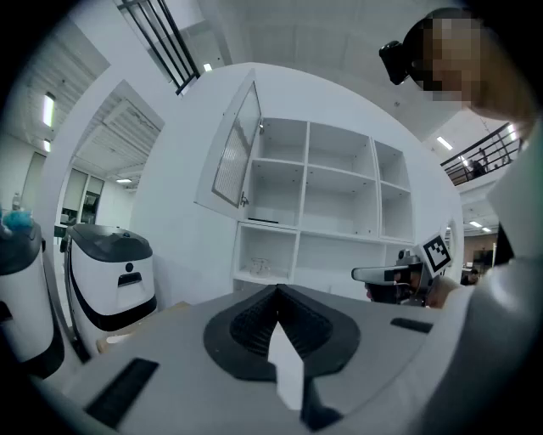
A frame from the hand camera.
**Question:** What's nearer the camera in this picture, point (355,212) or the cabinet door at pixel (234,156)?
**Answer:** cabinet door at pixel (234,156)

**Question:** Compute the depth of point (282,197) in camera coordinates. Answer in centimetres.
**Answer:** 81.0

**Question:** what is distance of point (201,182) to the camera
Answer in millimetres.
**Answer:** 282

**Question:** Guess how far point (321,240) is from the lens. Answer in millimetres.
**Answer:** 756

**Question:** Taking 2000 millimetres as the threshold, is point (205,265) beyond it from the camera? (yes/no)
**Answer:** No.

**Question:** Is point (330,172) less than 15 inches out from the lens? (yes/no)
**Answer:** No.

